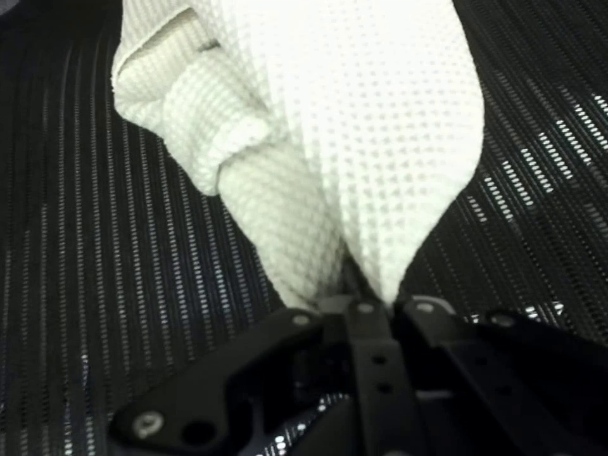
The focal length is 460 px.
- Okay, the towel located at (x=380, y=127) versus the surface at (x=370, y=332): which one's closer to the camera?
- The surface at (x=370, y=332).
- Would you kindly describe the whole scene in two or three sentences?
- A dark gripper at the bottom of the photo is holding a white cloth with a waffle-like texture. The cloth fans out upwards from the jaws, with a bunched fold on its left side. Behind it is a black surface with rows of fine ridges or perforations, shining brightly in places on the right.
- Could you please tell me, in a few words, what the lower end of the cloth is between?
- The gripper's jaws
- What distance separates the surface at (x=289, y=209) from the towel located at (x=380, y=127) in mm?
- 42mm.
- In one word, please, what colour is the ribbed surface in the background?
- Black
